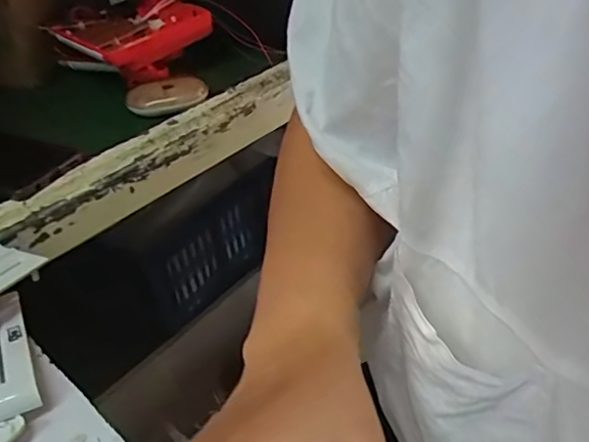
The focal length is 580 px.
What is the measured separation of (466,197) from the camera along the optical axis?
236 millimetres

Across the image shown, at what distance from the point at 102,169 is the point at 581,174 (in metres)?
0.443

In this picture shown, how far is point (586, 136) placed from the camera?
190mm

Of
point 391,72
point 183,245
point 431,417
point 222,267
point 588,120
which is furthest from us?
point 222,267

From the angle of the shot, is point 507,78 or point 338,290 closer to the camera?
point 507,78

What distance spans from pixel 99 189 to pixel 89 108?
0.953 feet

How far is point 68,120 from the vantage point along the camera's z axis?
2.648 feet

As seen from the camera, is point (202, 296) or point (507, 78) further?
point (202, 296)

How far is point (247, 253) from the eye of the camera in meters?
1.147

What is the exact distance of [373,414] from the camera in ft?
0.748

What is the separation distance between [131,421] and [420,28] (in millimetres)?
907

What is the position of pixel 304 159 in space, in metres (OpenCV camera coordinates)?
(0.006, -0.040, 0.376)

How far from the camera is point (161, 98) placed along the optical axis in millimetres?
635

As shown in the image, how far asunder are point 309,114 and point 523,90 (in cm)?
14.5

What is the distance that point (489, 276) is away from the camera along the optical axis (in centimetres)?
22.7

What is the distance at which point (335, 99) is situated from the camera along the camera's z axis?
1.041 ft

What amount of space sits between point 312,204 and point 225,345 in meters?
0.769

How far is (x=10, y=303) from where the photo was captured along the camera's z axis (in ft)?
1.394

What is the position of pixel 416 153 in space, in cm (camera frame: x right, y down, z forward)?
(5.4, -3.0, 25.7)

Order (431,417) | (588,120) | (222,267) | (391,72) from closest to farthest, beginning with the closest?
(588,120) → (431,417) → (391,72) → (222,267)

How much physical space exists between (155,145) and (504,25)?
0.414 m

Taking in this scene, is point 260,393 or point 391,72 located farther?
point 391,72

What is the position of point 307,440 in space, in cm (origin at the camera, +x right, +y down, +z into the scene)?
(0.4, 7.6, 20.1)
